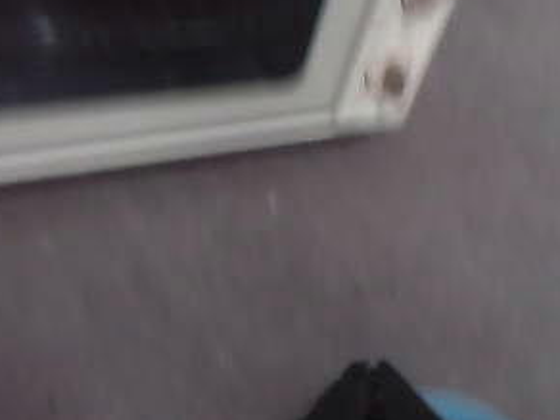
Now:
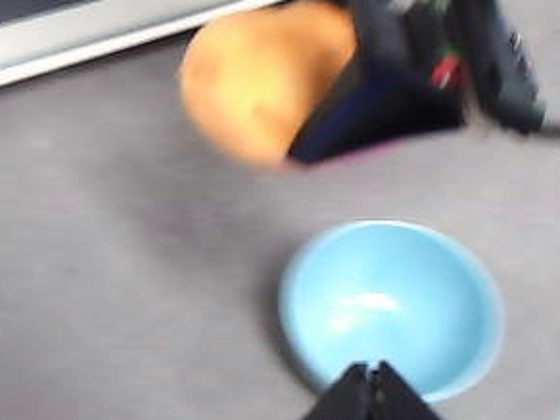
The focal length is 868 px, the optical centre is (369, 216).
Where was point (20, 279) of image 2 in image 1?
out of view
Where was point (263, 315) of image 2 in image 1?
out of view
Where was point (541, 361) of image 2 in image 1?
out of view
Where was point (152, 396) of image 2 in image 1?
out of view
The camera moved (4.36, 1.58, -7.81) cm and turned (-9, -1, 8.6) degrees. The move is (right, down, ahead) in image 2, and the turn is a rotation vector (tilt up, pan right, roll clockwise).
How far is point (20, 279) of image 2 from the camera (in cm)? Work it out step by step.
In image 1: out of view, so can't triangulate
Depth by eye ≈ 51.1 cm
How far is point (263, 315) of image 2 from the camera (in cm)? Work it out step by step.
In image 1: out of view, so can't triangulate
Depth by eye ≈ 52.8 cm
